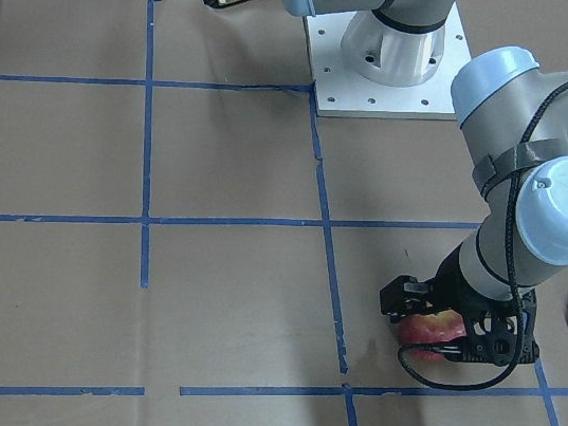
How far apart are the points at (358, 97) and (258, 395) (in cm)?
49.0
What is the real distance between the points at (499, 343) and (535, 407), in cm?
22.7
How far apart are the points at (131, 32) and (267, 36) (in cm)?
21.1
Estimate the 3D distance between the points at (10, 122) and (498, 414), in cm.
74.7
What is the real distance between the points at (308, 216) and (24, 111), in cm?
43.0
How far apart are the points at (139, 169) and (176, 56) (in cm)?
22.2
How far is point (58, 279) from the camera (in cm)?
92.3
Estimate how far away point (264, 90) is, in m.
1.093
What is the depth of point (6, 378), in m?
0.855
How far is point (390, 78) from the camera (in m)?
1.087
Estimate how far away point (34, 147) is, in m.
1.029
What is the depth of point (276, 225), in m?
0.979
